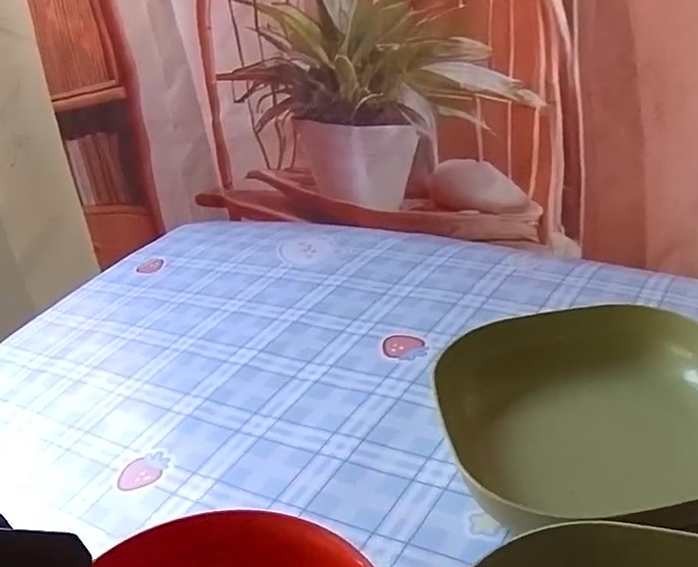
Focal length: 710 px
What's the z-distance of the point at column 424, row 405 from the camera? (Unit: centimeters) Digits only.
36.0
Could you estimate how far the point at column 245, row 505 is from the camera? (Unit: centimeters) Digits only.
31.3
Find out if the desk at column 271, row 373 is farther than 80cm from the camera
No
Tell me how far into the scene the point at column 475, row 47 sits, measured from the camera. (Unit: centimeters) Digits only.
57.7
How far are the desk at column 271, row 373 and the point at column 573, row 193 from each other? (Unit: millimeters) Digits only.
324
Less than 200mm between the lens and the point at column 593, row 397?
No
